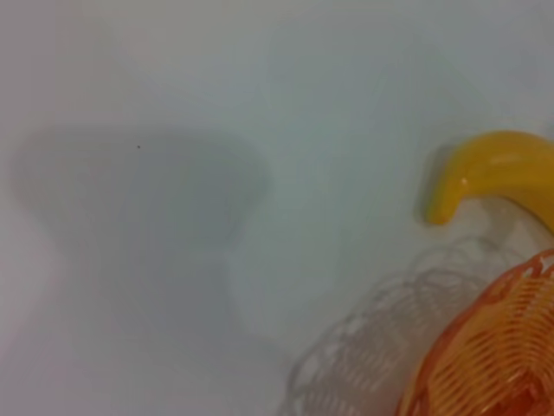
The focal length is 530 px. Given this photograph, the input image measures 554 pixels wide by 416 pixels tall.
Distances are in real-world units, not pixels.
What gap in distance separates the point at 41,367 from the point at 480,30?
0.377m

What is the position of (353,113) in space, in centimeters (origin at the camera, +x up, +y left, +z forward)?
(5.7, -4.8, 30.8)

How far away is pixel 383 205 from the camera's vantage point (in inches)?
11.31

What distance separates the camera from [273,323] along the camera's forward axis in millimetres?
231

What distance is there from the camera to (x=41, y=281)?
197 mm

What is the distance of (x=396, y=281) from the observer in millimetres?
268

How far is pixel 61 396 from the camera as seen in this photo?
0.604 ft

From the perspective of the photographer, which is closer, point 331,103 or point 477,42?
point 331,103

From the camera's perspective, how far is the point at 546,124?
388 mm

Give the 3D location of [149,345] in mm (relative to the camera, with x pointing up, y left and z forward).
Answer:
(-52, 47, 204)

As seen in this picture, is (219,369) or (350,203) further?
(350,203)

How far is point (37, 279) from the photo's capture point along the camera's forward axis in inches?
7.75

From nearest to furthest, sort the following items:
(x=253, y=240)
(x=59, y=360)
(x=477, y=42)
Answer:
1. (x=59, y=360)
2. (x=253, y=240)
3. (x=477, y=42)

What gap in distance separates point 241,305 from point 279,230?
4.3 cm

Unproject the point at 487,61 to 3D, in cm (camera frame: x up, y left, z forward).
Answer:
(10.9, -15.8, 39.0)

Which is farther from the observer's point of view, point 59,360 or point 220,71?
point 220,71

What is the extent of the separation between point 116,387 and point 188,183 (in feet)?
0.304

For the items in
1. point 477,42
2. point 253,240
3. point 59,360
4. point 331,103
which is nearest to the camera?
point 59,360

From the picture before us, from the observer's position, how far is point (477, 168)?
0.301 m

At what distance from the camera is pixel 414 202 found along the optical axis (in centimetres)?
29.7

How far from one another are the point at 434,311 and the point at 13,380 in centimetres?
19.3

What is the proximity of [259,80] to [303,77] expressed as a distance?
0.030m

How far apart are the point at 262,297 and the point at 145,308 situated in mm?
52
